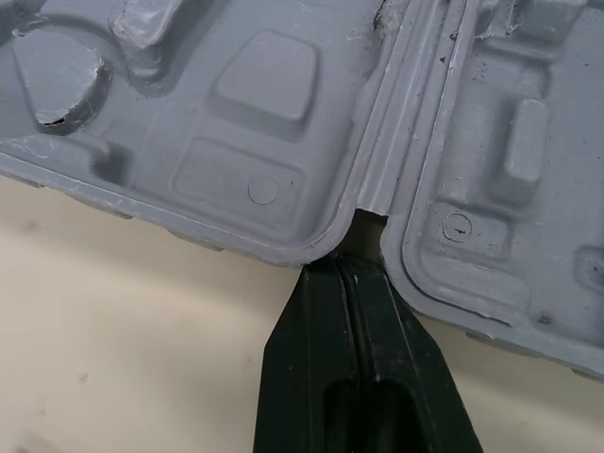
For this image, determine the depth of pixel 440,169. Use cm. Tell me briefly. Roughly 9.7 cm from the viewpoint.
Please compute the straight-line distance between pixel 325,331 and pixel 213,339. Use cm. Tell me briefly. 4.8 cm or so.
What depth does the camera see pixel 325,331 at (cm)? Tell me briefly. That's 6.2 cm.
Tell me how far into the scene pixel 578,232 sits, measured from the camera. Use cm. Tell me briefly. 9.7 cm.
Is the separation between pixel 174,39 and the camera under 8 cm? no
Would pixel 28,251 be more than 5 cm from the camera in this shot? yes
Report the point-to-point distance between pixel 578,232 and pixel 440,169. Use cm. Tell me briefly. Estimated: 4.0 cm.
